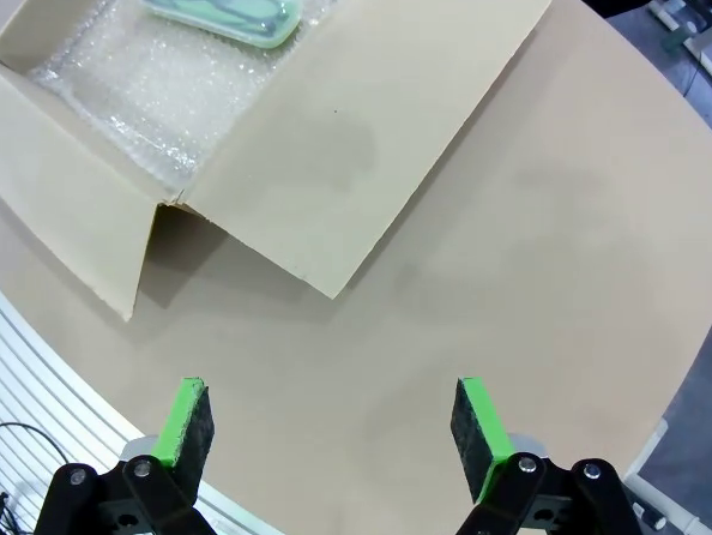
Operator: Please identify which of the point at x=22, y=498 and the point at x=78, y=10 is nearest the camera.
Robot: point at x=78, y=10
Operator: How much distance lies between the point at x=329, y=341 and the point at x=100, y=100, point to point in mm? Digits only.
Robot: 299
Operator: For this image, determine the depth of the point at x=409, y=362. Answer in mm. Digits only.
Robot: 346
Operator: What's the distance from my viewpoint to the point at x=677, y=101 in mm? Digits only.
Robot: 354
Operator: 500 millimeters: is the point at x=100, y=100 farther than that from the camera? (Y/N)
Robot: N
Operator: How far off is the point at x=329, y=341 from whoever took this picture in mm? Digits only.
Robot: 345
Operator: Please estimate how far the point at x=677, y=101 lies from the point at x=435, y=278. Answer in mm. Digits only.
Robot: 343
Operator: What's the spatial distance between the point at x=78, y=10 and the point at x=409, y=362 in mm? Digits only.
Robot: 450
